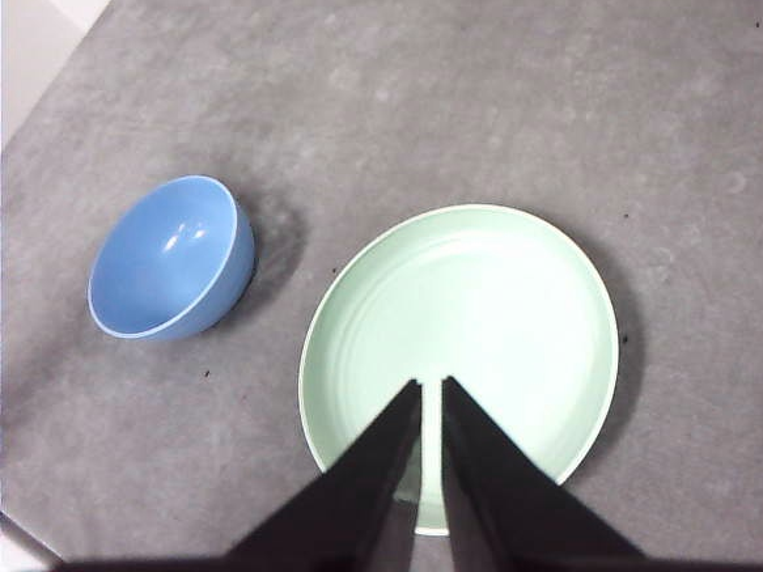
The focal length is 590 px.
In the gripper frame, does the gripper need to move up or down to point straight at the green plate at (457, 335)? down
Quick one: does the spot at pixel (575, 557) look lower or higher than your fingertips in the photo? lower
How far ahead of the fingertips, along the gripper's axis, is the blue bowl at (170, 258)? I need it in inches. approx. 14.2 in
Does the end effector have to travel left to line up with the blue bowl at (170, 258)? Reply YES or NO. YES
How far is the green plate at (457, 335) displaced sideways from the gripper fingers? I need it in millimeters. right by 17 mm
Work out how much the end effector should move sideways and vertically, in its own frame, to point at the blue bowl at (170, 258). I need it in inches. left by 8.6 in; down by 4.3 in
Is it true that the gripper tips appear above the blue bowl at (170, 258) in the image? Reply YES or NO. NO
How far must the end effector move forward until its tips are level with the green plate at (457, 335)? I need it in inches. approx. 8.9 in
